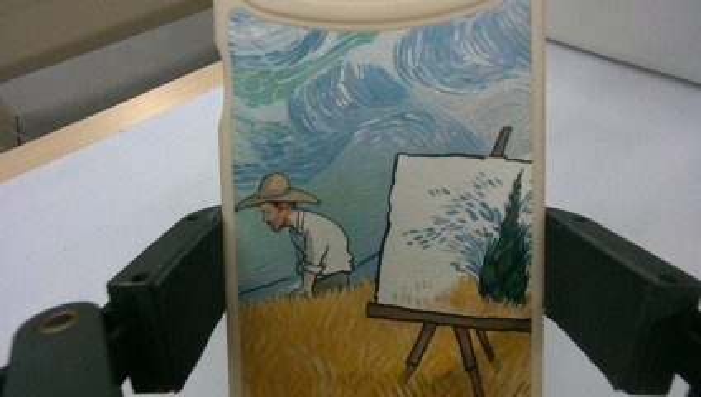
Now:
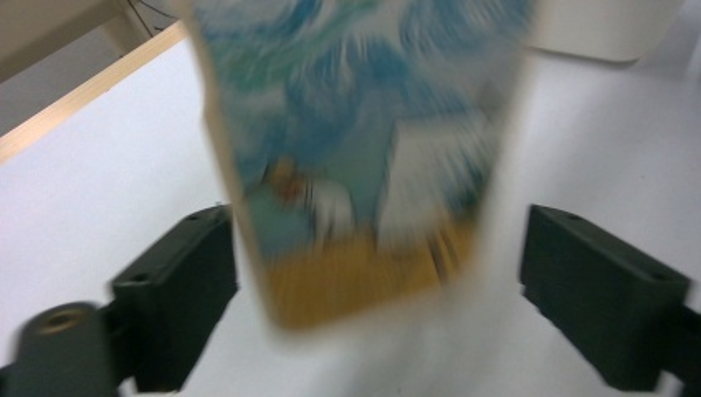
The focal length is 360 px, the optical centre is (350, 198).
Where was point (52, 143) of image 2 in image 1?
hidden
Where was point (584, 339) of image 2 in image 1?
on the gripper
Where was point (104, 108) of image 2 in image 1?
hidden
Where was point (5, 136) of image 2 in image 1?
[205, 72]
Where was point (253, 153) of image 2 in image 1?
moved
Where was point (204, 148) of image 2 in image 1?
hidden
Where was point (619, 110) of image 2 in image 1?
out of view
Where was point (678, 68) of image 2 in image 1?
out of view
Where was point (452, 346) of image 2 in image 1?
hidden
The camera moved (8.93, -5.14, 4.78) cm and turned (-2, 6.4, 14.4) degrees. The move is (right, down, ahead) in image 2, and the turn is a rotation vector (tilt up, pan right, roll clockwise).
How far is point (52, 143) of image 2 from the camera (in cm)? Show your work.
Same point in image 1: hidden, so can't triangulate
Estimated depth ≈ 30.3 cm
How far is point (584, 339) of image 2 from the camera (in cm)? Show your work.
Same point in image 1: it moves with the camera, so can't triangulate
Estimated depth ≈ 7.0 cm
